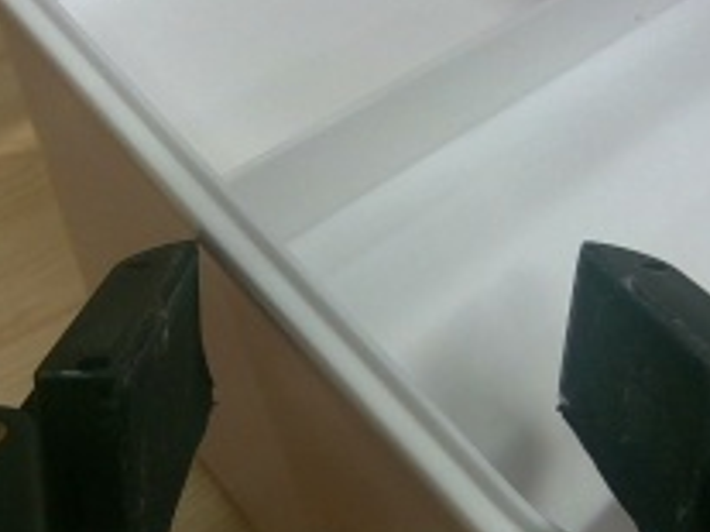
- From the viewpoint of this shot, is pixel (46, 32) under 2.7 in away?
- nope
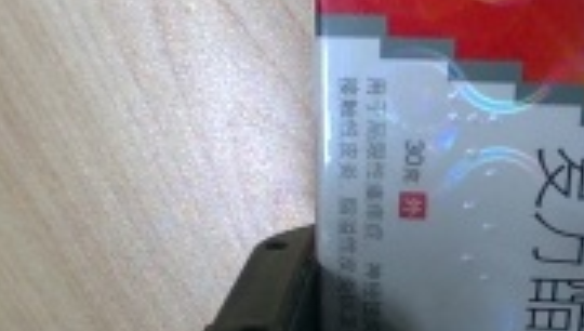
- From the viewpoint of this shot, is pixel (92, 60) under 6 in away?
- yep
